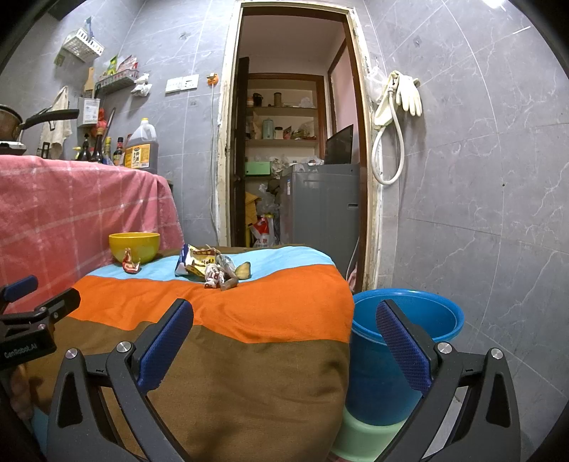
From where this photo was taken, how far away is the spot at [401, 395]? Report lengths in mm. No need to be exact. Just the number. 305
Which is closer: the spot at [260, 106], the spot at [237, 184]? spot at [237, 184]
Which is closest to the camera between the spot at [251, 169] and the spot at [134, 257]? spot at [134, 257]
